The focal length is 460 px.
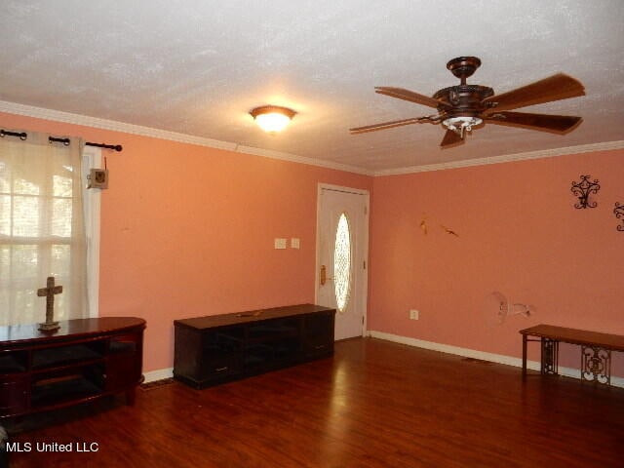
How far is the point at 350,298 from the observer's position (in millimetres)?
6133

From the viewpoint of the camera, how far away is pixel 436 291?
5.69 m

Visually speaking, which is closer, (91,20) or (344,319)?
(91,20)

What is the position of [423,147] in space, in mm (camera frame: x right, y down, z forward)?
(1152, -890, 4727)

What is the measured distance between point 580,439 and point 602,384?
4.93 feet

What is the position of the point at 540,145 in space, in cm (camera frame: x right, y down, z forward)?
(227, -87, 454)

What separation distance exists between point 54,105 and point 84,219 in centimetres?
90

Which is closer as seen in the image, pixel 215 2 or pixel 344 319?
pixel 215 2

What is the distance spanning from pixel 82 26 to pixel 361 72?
1.44m

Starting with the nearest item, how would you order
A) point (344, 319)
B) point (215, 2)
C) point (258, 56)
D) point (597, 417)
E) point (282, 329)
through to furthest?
point (215, 2) < point (258, 56) < point (597, 417) < point (282, 329) < point (344, 319)

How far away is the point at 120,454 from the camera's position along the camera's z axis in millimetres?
2797

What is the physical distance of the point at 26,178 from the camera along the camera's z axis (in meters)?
3.45

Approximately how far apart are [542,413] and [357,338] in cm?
284

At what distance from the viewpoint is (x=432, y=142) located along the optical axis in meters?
4.49

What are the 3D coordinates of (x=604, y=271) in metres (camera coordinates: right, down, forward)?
(2.83, 0.36, 4.44)

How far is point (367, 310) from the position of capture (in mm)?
6367

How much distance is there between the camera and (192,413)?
3465mm

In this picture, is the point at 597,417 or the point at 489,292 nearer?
the point at 597,417

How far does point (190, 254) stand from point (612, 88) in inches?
143

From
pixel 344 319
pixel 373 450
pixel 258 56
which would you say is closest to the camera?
pixel 258 56

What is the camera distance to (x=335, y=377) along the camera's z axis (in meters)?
4.42

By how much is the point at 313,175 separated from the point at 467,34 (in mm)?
3563

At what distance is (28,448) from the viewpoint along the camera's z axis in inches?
112
